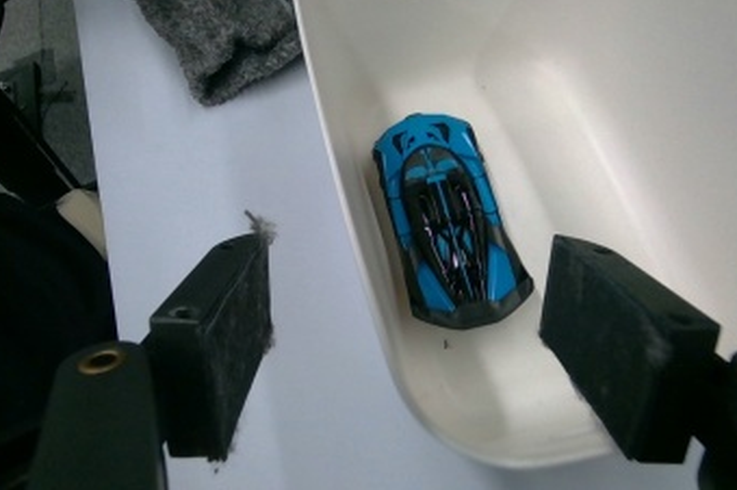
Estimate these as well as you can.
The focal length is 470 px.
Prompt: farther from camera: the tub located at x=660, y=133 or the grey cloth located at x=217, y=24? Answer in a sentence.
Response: Given the tub located at x=660, y=133 and the grey cloth located at x=217, y=24, the farther one from the lens is the grey cloth.

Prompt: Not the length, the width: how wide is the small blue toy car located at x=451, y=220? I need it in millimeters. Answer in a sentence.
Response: The width of the small blue toy car located at x=451, y=220 is 63 millimeters.

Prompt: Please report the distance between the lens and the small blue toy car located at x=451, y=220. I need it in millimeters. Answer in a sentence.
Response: In this image, the depth of the small blue toy car located at x=451, y=220 is roughly 276 millimeters.

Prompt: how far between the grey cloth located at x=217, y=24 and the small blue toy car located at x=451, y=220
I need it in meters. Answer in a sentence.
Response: Between the grey cloth located at x=217, y=24 and the small blue toy car located at x=451, y=220, the distance is 0.228 meters.

